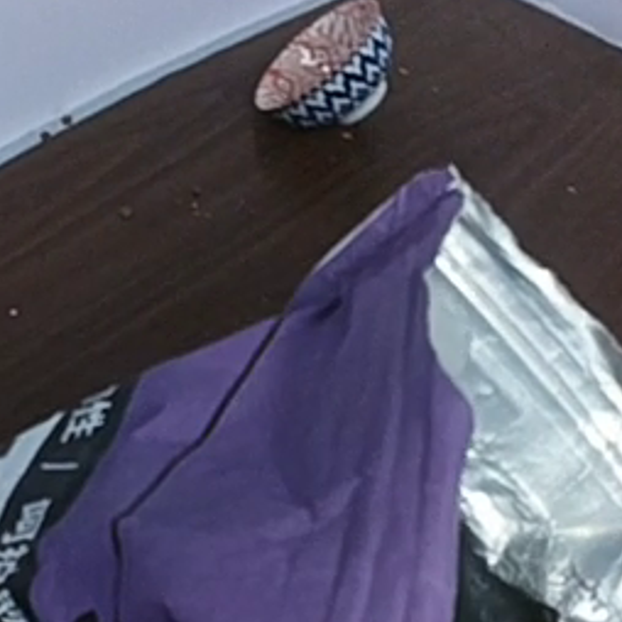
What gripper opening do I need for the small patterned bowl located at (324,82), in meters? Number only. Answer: 0.102
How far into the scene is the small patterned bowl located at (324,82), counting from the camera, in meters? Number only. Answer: 0.540
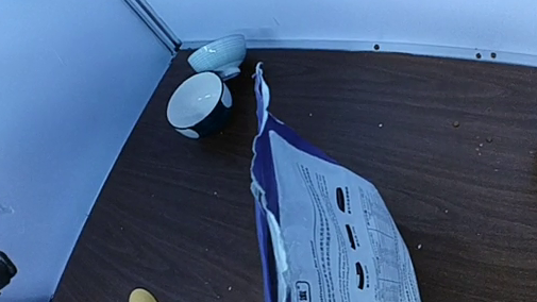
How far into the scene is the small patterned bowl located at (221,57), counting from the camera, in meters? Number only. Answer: 0.610
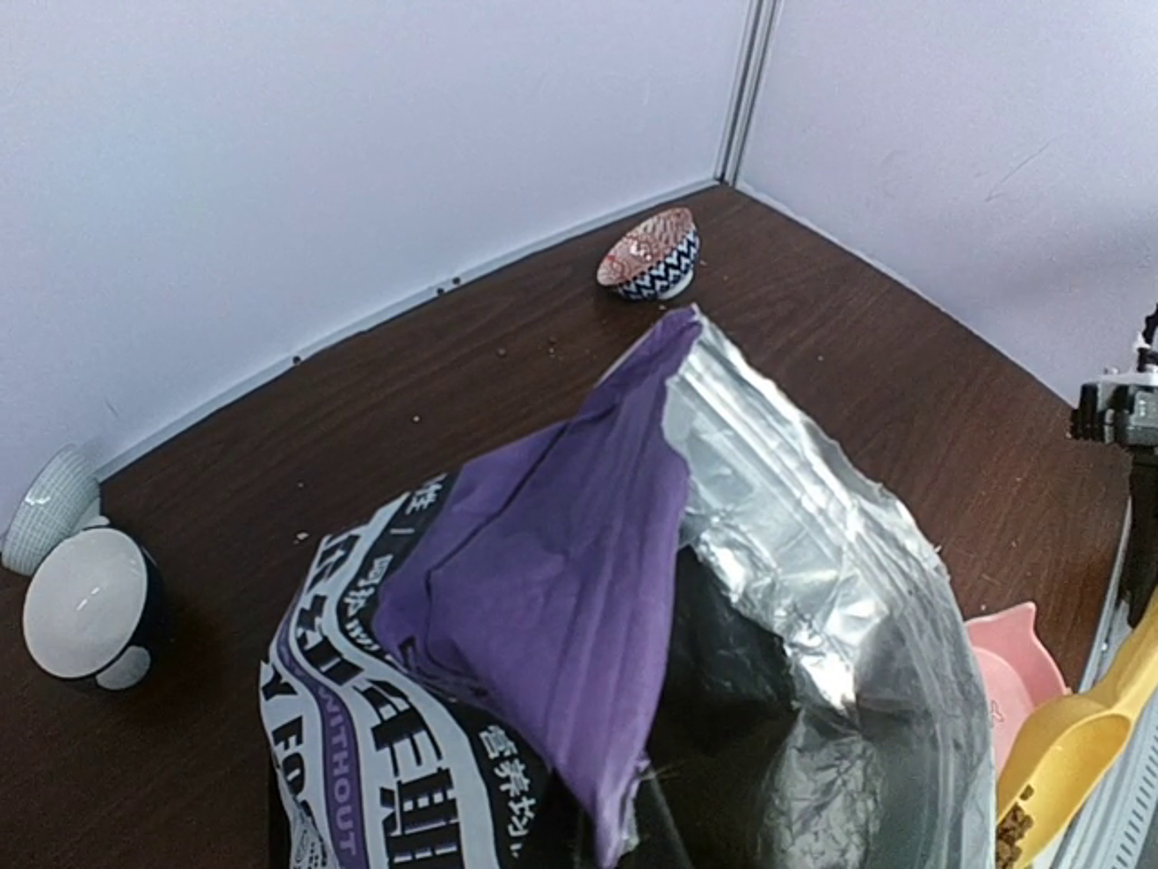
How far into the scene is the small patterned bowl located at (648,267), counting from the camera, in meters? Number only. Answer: 0.553
